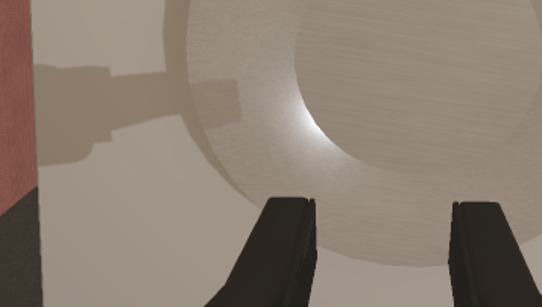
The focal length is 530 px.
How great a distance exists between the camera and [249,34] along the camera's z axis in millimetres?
202

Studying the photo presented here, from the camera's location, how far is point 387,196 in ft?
0.737

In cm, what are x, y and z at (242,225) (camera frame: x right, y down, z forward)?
(-1.1, 3.2, 25.8)

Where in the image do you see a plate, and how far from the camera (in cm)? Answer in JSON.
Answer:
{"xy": [422, 37], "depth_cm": 19.4}

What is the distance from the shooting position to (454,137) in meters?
0.210

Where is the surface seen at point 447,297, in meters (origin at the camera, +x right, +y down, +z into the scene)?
(0.086, 0.069, 0.254)

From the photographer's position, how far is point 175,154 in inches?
9.73

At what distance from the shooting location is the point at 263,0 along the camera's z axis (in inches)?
7.68

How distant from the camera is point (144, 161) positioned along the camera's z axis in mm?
252

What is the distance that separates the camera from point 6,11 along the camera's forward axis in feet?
2.620

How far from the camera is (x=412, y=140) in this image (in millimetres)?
215
